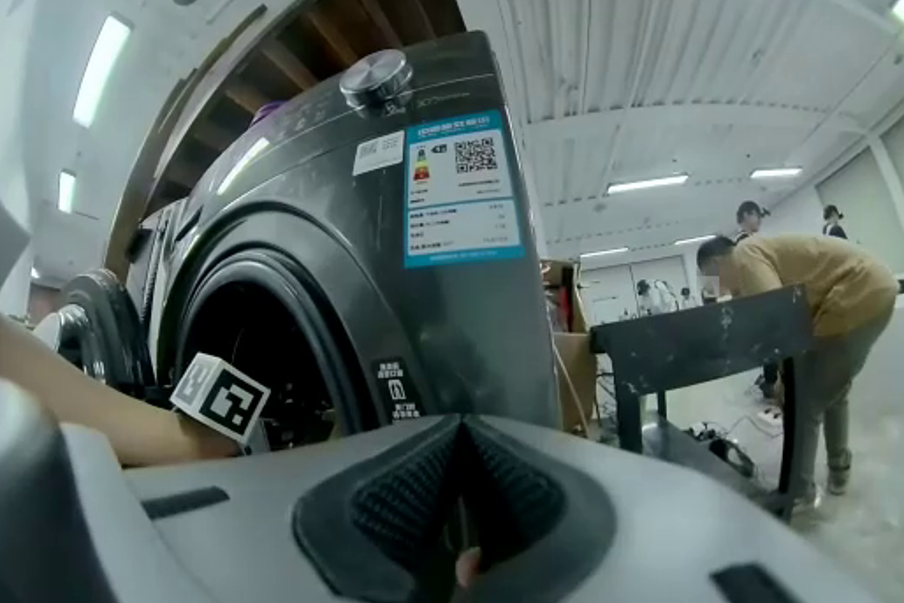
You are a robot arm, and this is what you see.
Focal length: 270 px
For my lab report, what is the width of the blue-and-white label, in metres? No need to be exact. Leave out the unit. Answer: 0.07
I want to know how far the blue-and-white label is from the camera. Report lengths in metres. No need to be exact. Leave out the unit. Answer: 0.16
How far does the black table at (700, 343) lie from the point of view of this shot, in metres? No need to be exact. Leave out the unit. Answer: 0.41
